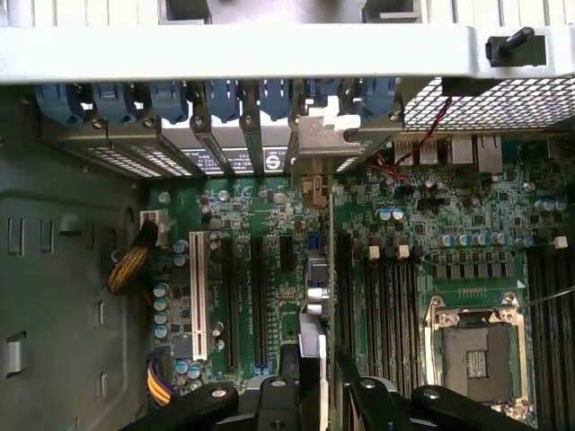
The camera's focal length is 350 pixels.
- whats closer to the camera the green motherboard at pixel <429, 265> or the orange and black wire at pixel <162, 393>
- the orange and black wire
